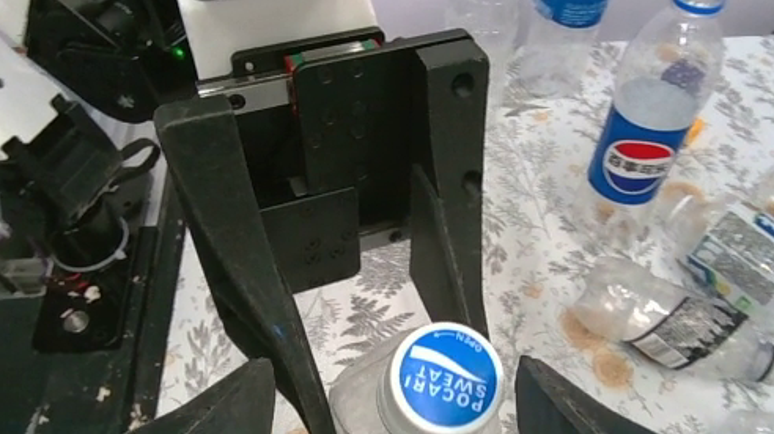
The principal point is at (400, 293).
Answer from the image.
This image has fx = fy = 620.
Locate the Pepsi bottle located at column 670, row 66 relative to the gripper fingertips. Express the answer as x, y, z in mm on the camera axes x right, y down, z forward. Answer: (174, -163, 241)
